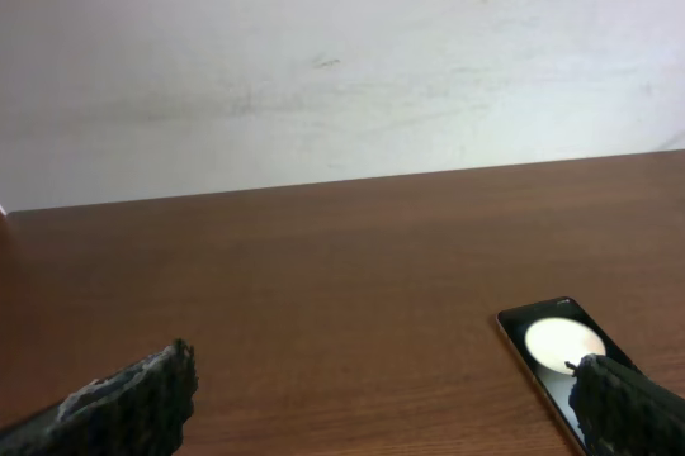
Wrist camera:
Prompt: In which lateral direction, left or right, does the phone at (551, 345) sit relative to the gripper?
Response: It's right for the phone at (551, 345).

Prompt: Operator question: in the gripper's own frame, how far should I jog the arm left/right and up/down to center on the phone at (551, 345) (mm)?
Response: Move the gripper 121 mm to the right and 145 mm down.

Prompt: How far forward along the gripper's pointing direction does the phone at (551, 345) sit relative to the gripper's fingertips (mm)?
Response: About 171 mm, forward only.

